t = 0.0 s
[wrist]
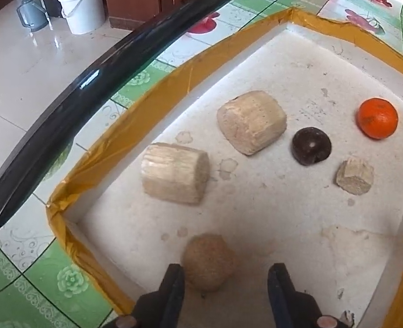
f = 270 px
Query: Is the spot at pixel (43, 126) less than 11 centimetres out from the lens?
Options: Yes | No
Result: No
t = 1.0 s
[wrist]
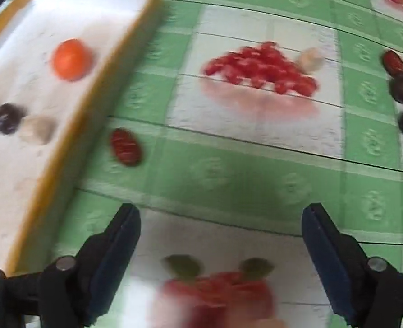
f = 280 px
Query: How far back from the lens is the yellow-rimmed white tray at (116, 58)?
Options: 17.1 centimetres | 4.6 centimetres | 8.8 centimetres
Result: 17.1 centimetres
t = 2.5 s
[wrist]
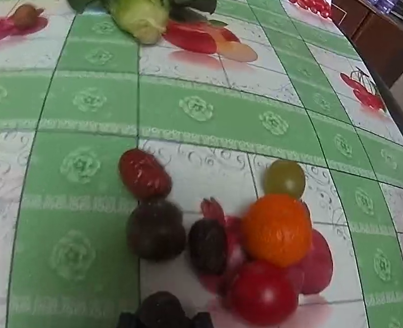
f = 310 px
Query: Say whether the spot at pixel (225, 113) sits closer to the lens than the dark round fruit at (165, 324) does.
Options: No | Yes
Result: No
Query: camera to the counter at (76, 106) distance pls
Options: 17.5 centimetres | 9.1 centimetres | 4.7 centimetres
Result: 17.5 centimetres
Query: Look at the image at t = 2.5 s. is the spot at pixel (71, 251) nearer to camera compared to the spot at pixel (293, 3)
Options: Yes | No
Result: Yes
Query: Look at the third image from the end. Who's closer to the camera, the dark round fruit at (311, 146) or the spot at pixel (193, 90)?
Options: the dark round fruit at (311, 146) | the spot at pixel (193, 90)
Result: the dark round fruit at (311, 146)
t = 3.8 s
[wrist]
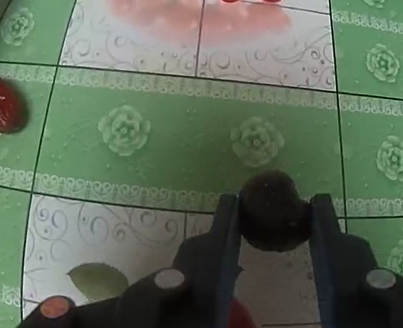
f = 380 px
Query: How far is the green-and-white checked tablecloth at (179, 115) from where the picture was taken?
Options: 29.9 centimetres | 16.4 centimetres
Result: 16.4 centimetres
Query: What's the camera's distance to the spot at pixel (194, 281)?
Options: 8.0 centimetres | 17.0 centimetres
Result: 8.0 centimetres
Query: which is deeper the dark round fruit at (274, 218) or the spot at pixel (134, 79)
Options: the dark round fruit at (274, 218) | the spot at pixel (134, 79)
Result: the spot at pixel (134, 79)
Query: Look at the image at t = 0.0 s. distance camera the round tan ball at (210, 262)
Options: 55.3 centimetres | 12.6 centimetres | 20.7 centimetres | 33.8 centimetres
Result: 12.6 centimetres
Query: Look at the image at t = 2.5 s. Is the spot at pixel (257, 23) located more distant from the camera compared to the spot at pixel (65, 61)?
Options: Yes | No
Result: Yes
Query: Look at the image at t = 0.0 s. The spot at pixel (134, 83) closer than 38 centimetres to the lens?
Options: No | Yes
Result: Yes
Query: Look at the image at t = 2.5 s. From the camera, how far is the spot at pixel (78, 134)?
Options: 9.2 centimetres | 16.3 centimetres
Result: 16.3 centimetres
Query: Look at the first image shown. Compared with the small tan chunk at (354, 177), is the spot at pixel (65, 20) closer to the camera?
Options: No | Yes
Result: No
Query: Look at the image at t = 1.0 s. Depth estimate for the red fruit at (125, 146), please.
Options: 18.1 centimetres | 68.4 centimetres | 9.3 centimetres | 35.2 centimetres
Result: 18.1 centimetres
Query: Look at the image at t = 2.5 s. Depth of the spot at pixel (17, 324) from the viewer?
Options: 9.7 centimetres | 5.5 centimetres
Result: 9.7 centimetres
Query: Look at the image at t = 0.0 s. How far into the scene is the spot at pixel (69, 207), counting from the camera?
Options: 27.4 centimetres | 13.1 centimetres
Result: 13.1 centimetres
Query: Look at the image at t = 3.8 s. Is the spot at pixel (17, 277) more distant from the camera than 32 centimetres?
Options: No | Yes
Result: No
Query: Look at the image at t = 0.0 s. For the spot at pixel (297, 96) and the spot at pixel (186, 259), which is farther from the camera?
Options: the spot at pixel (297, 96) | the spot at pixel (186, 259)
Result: the spot at pixel (297, 96)
